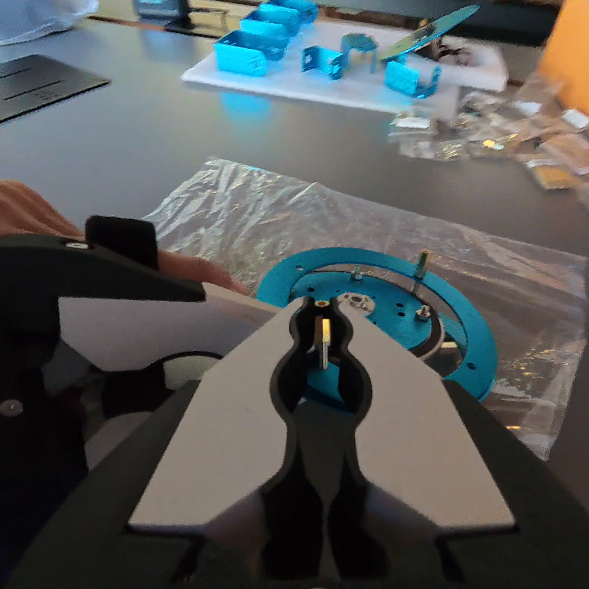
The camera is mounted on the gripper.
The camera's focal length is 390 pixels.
For this image, determine the depth of the white tray located at (313, 87).
[A] 38.9in [B] 9.3in [C] 19.1in [D] 4.6in
Answer: C
Could you tell me how far apart pixel (404, 333) and the white tray located at (313, 87) really are?
[A] 10.5in [B] 15.6in [C] 7.1in [D] 4.8in
Answer: B
From the camera, how far is pixel (349, 350)?
[A] 14.8in [B] 4.1in [C] 28.2in [D] 7.8in
Answer: B
what's the real distance pixel (571, 268) to pixel (159, 392)
[A] 11.1in [B] 23.6in [C] 16.2in
Answer: A
Let me know the depth of pixel (404, 333).
[A] 14.8in [B] 7.0in
Answer: B
Could you check which is nearer to the camera, pixel (522, 308) or pixel (159, 392)?
[A] pixel (159, 392) [B] pixel (522, 308)
Answer: A
